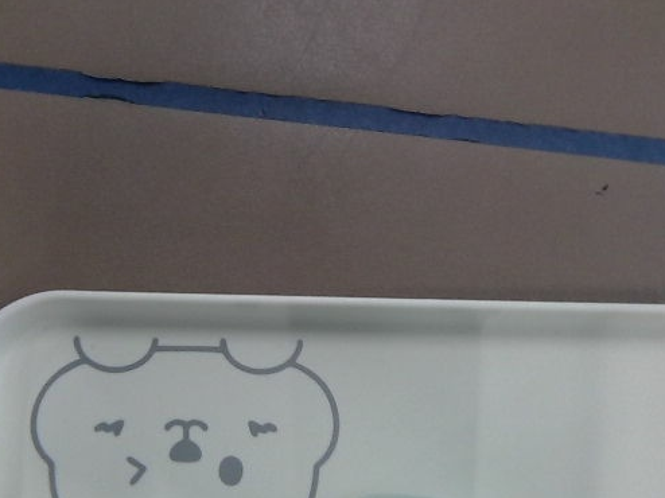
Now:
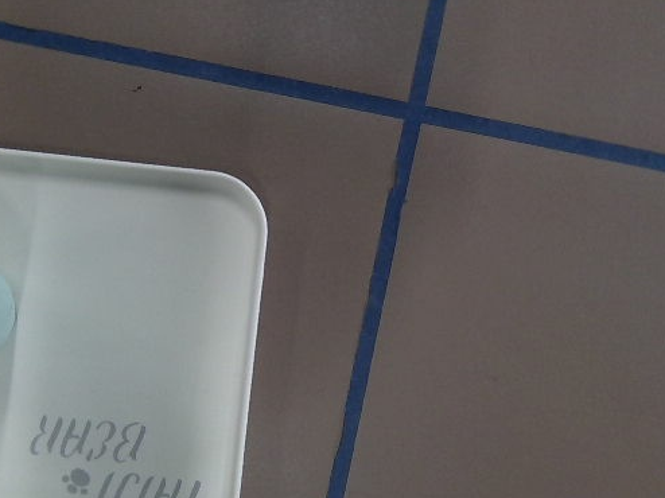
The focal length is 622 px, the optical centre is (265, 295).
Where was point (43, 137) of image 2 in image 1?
[472, 276]
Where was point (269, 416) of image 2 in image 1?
out of view
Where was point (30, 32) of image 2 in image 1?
[432, 120]
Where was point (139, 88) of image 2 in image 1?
[605, 188]
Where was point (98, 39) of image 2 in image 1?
[535, 122]
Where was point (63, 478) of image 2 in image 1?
out of view
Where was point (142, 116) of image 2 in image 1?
[617, 230]
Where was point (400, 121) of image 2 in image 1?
out of view
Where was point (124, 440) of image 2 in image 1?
out of view
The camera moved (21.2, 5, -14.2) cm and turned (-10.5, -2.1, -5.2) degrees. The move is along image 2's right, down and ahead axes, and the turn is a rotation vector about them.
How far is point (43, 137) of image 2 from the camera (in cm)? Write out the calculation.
Match in image 1: (472, 276)
Lens distortion: small
Without the rotation = (472, 276) rotated by (10.5, 2.1, 5.2) degrees = (508, 180)
Shift in x = 508 − 43 = 465 px
Pixels from centre = 508 − 265 = 243 px
Depth = (focal length × move right − pixels from centre × move ahead) / shift = (622 × 21.2 − 243 × (-14.2)) / 465 = (13186.4 − (-3450.6)) / 465 = 16637 / 465 = 35.8 cm
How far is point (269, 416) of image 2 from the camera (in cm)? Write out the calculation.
Match in image 1: out of view, so can't triangulate
Depth ≈ 36.6 cm
